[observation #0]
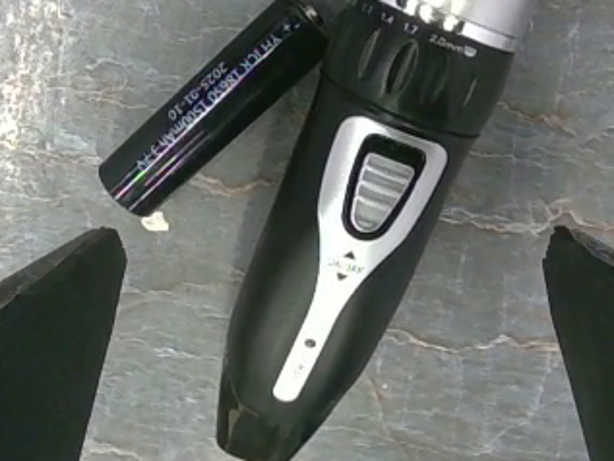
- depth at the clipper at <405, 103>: 15.5 centimeters
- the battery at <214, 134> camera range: 18.2 centimeters
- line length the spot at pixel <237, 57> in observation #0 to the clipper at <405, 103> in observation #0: 4.4 centimeters
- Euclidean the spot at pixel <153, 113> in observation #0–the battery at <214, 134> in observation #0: 2.5 centimeters
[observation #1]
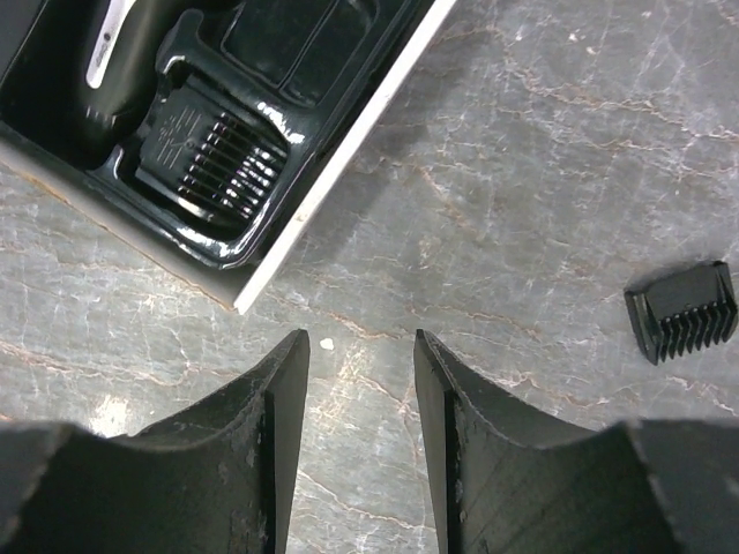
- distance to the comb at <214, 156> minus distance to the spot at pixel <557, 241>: -5.2 centimeters
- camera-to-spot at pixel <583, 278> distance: 23.6 centimeters
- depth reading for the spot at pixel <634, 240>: 23.1 centimeters
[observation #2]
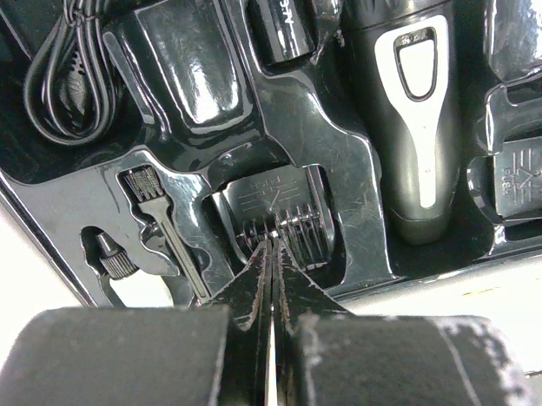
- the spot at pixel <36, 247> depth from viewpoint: 14.2 centimeters
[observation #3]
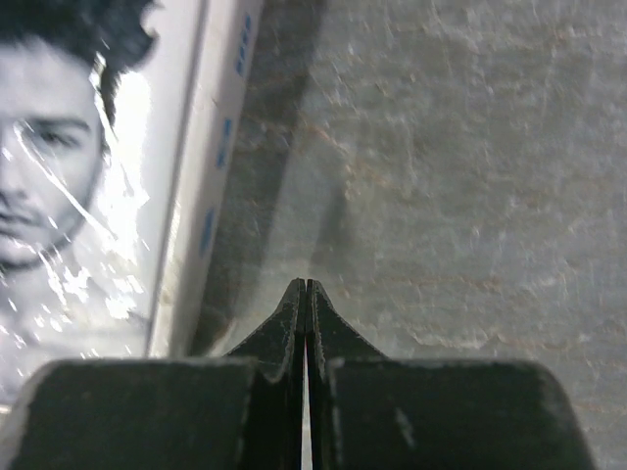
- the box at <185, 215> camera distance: 9.7 centimeters
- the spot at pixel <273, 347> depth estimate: 8.5 centimeters
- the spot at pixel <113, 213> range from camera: 9.6 centimeters
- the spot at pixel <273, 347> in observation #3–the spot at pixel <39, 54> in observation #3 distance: 8.3 centimeters
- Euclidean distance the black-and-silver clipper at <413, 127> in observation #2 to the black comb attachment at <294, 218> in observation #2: 6.1 centimeters
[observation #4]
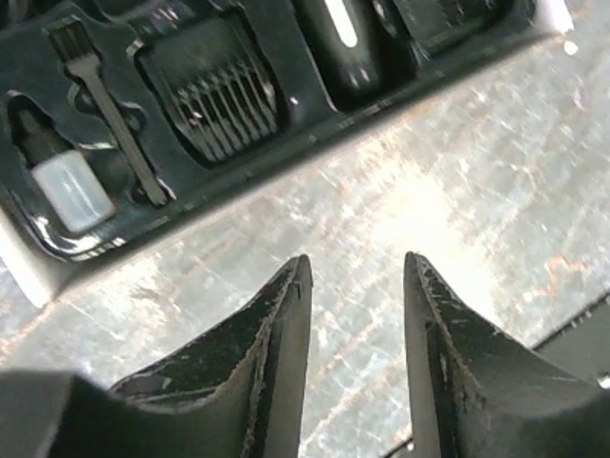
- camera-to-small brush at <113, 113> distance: 25.6 centimeters
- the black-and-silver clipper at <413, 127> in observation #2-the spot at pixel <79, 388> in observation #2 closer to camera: the spot at pixel <79, 388> in observation #2
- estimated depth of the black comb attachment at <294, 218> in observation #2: 15.1 centimeters
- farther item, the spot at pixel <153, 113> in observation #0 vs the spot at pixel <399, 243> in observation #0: the spot at pixel <153, 113> in observation #0
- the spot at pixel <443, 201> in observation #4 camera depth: 34.1 centimeters
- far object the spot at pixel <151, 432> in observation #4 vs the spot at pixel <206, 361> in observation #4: the spot at pixel <206, 361> in observation #4
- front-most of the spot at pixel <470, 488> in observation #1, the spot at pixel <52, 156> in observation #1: the spot at pixel <470, 488> in observation #1
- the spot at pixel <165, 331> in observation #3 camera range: 10.8 centimeters
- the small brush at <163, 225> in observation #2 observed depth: 14.4 centimeters
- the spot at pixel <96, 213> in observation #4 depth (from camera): 26.0 centimeters
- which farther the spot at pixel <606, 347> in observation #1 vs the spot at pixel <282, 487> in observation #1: the spot at pixel <606, 347> in observation #1
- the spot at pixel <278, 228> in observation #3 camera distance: 16.3 centimeters
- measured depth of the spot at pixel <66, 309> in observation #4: 31.6 centimeters
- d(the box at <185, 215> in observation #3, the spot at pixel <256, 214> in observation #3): 6.4 centimeters
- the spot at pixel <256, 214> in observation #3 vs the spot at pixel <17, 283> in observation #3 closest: the spot at pixel <17, 283> in observation #3
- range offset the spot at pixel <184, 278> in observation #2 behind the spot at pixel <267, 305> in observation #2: 7.4 centimeters
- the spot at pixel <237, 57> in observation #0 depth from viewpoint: 17.5 centimeters
